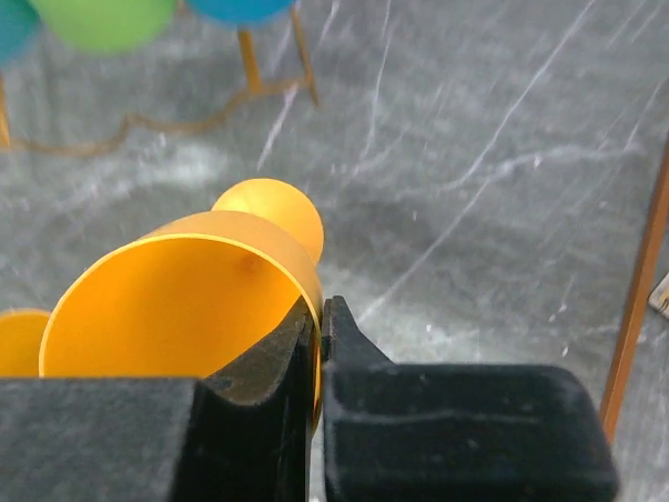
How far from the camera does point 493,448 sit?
0.099ft

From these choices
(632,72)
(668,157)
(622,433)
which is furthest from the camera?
(632,72)

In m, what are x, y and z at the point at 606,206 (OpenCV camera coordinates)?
(0.273, -0.045, 0.431)

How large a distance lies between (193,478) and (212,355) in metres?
0.16

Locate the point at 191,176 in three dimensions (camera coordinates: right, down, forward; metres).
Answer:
(-0.141, -0.074, 0.430)

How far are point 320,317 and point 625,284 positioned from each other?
0.41m

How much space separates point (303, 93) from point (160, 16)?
7.98 inches

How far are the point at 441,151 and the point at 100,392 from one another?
440 mm

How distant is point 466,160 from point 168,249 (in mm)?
350

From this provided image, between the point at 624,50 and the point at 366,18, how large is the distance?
285 millimetres

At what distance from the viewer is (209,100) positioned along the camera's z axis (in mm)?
448

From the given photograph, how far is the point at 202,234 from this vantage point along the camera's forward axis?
0.12 metres

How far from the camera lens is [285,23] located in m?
0.47

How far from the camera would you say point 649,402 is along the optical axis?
389mm

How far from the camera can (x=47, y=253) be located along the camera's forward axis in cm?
41.1

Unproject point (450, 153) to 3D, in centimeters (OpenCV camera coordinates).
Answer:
(11.8, -9.8, 44.0)

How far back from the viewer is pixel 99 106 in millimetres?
444

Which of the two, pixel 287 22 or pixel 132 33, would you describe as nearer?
pixel 132 33

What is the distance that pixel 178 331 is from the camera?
17.6 cm

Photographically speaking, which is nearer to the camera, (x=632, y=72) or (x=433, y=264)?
(x=433, y=264)

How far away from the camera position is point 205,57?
459 millimetres

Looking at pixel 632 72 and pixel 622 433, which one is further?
pixel 632 72

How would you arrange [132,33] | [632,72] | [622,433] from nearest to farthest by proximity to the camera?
[132,33]
[622,433]
[632,72]
